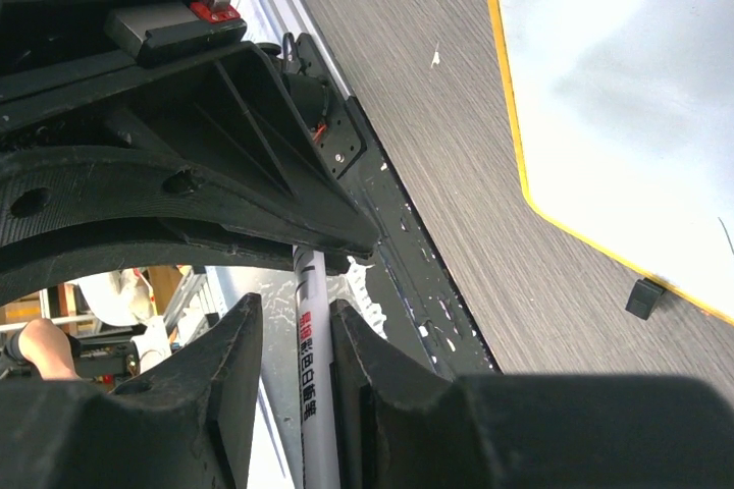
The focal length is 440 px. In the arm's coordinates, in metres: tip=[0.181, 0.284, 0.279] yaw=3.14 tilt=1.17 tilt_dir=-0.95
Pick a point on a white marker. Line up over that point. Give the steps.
White marker: at (310, 269)
Going straight down, the gripper lands at: (606, 267)
Error right in the picture ≈ 0.012 m, ignoring height (the point only appears left of the landing spot because of the viewpoint)
Error up in the picture ≈ 0.012 m
Picture right, in the arm's axes = (cos(yaw), sin(yaw)) = (cos(3.14), sin(3.14)) = (-1.000, 0.002)
Picture up, in the arm's axes = (-sin(yaw), cos(yaw)) = (-0.002, -1.000)
Move = error right · picture right + error up · picture up = 0.012 · (-1.000, 0.002) + 0.012 · (-0.002, -1.000) = (-0.012, -0.012) m
New position = tip + move = (0.181, 0.284) + (-0.012, -0.012) = (0.169, 0.272) m
Distance to move = √((-0.012)² + (-0.012)²) = 0.017 m
Lined up before the move (within 0.02 m)? 0.017 < 0.02, so yes
